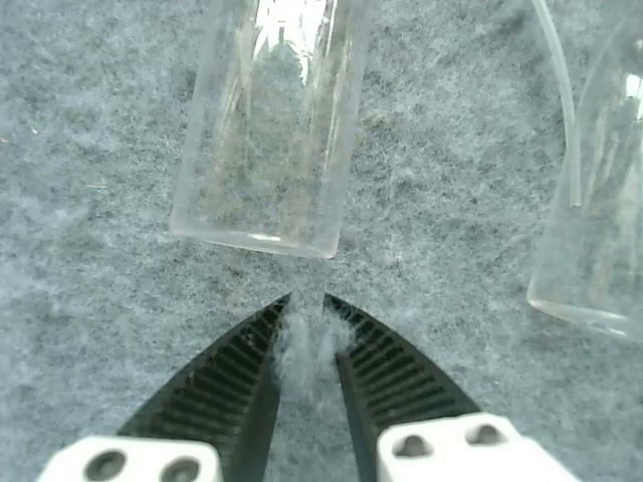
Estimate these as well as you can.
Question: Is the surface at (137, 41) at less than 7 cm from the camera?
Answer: No.

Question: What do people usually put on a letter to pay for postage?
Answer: A stamp

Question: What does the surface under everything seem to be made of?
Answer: It looks like a grey felt or carpet-like fabric.

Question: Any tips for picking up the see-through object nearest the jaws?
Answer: Grip it gently around the sides, since it could crack or slip if squeezed too hard.

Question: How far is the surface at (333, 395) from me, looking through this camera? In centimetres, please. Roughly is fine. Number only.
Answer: 13

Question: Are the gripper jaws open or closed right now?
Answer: They look nearly closed, with just a small gap between the tips.

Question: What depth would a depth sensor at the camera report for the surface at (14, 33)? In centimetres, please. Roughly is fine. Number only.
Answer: 14

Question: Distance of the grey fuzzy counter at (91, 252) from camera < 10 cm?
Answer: No.

